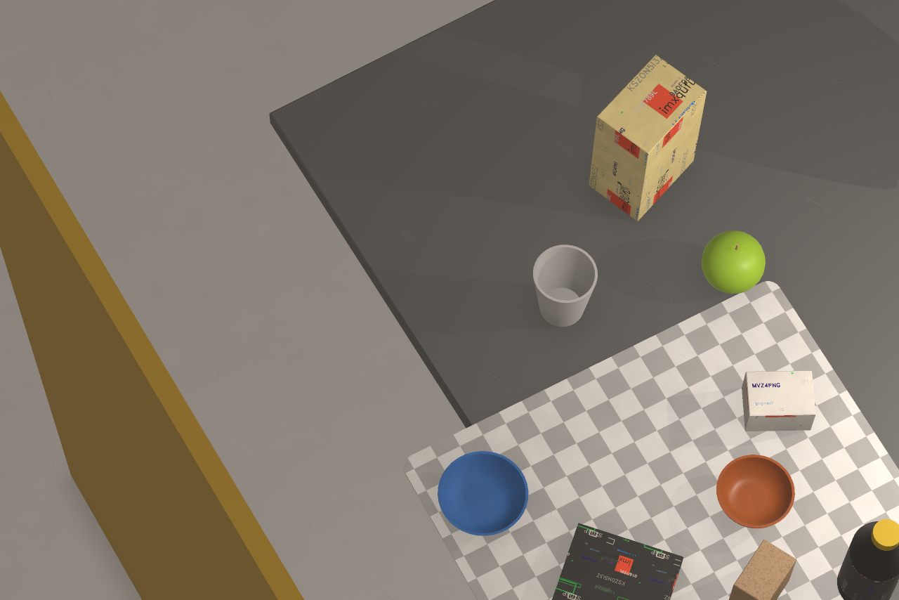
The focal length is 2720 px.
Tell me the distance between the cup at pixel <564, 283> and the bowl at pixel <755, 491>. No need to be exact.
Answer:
Approx. 32 cm.
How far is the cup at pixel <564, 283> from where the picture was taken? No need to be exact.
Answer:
Approx. 308 cm.
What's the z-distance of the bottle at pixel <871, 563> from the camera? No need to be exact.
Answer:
Approx. 283 cm.
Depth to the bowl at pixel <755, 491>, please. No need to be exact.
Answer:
Approx. 298 cm.
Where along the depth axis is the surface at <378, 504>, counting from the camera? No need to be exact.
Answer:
Approx. 375 cm.
